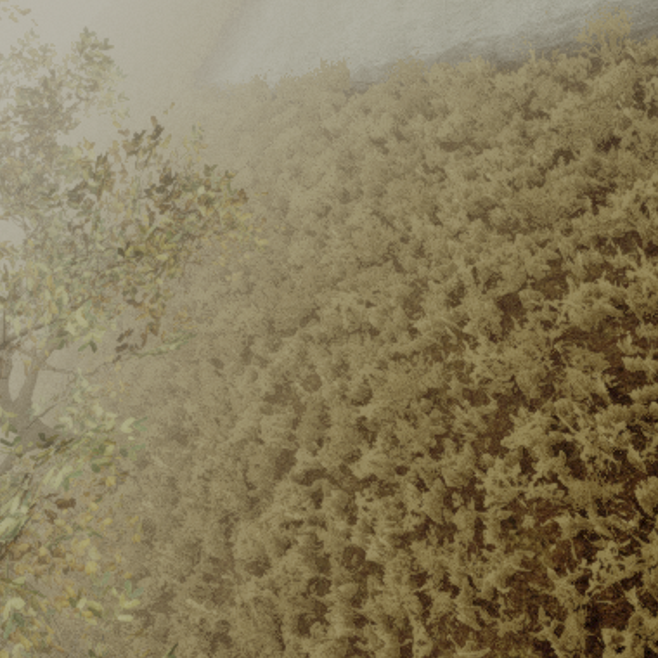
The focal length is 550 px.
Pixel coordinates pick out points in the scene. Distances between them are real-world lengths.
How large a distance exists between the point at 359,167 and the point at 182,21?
18.0m

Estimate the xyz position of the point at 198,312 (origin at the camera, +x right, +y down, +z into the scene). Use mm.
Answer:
(-2645, -364, 10842)

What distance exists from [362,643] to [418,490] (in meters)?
1.71

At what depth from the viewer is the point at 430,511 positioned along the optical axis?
6.79 meters

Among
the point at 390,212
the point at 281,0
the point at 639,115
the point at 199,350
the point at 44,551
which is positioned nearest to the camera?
the point at 44,551

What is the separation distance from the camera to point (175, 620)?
7971 millimetres

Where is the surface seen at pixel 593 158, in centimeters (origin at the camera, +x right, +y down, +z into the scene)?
(339, -229, 762)

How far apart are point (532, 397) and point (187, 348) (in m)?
6.03

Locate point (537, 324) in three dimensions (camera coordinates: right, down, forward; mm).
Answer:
(2341, -122, 6942)

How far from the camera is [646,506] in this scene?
19.0ft

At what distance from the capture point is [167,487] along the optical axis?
9139 millimetres

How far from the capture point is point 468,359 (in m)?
6.91

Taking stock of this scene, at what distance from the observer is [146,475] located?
9.49 meters

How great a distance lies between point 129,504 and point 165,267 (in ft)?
14.8

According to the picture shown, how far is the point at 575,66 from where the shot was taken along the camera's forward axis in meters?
8.64

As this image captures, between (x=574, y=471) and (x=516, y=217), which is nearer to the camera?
(x=574, y=471)

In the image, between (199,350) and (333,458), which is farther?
(199,350)

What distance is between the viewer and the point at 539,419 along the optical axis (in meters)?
6.63

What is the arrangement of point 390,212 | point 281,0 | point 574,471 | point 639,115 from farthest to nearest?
point 281,0, point 390,212, point 639,115, point 574,471

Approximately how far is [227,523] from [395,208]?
216 inches

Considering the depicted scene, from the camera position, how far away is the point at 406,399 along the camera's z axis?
770 centimetres

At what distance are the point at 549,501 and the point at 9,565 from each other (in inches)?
200

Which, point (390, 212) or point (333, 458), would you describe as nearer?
point (333, 458)
